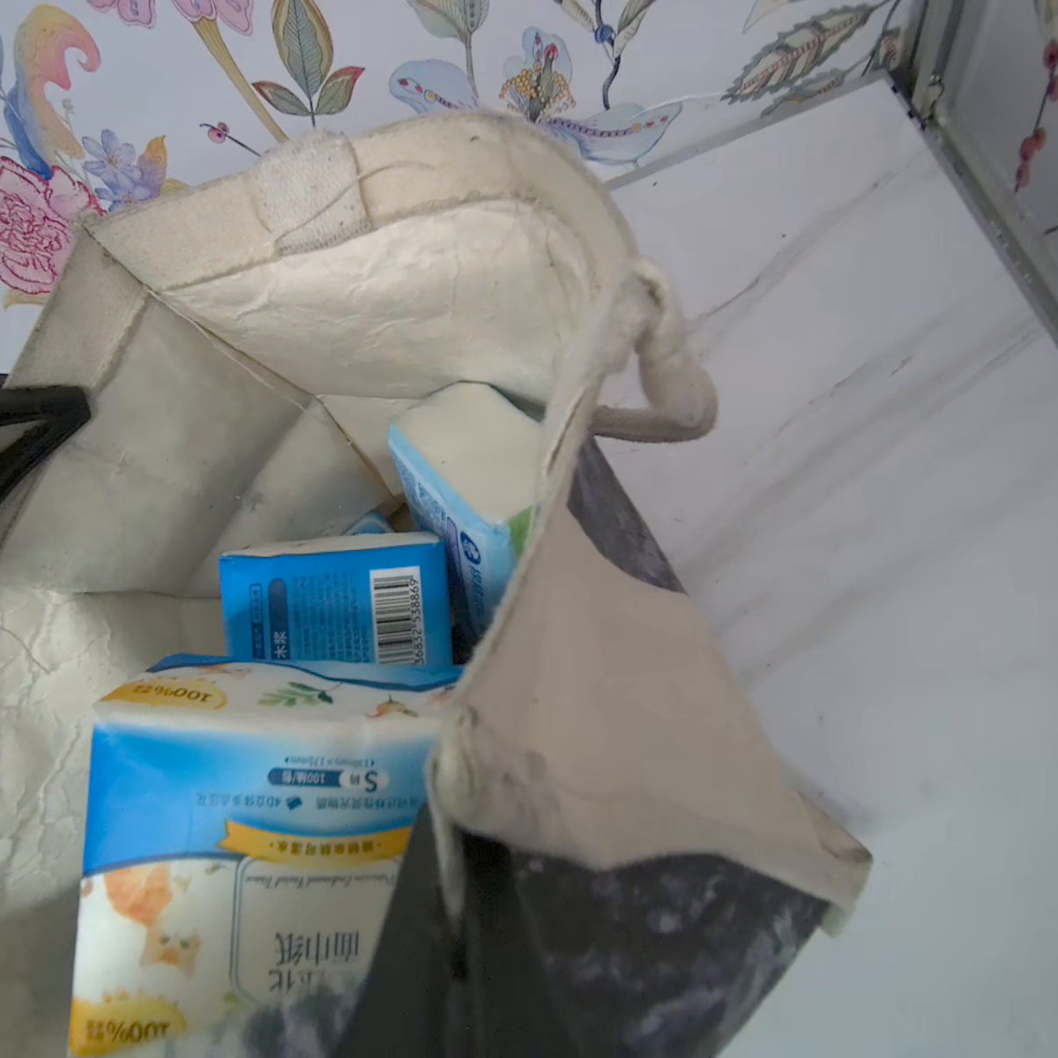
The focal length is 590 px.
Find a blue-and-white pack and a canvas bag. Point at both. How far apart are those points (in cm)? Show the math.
Blue-and-white pack: pixel (333, 597), depth ≈ 23.0 cm
Canvas bag: pixel (410, 258), depth ≈ 21.0 cm
Difference across the image ≈ 11.9 cm
Depth difference = 23.0 − 21.0 = 2.0 cm
Straight-line distance = √(difference across the image² + depth difference²) = √(11.9² + 2.0²) = 12.1 cm
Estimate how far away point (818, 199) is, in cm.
42.9
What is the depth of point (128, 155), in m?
0.51
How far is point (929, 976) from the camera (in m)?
0.26
